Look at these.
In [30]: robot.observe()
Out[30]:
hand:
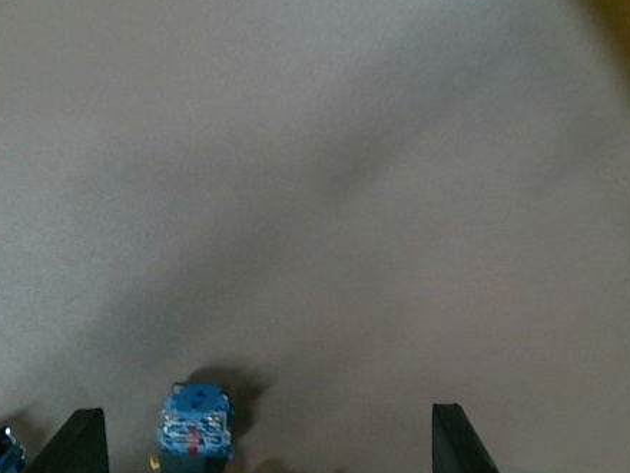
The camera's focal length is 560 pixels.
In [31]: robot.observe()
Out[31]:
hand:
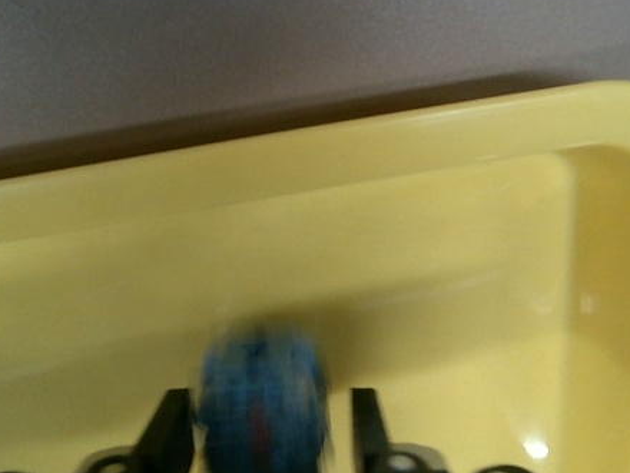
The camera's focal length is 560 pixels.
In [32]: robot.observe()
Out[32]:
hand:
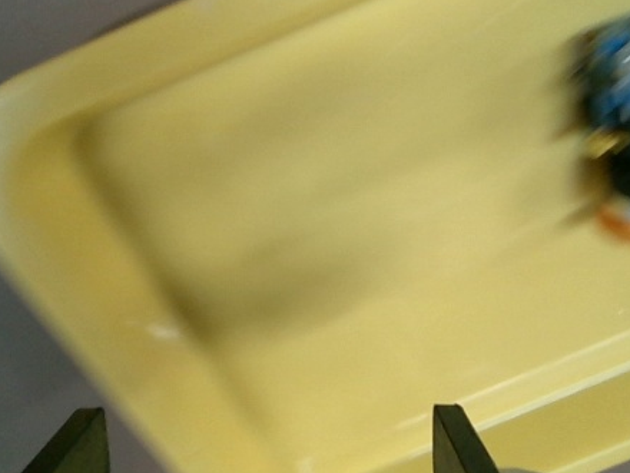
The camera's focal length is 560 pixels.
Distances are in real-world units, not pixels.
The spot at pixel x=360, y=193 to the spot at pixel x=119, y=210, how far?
Approximately 8.5 cm
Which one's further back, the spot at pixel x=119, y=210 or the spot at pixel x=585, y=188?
The spot at pixel x=585, y=188
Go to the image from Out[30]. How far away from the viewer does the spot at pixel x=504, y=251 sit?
Approximately 27.9 cm
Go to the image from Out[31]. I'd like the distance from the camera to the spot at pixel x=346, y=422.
Approximately 19.1 cm
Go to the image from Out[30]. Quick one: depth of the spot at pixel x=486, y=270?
Approximately 28.1 cm
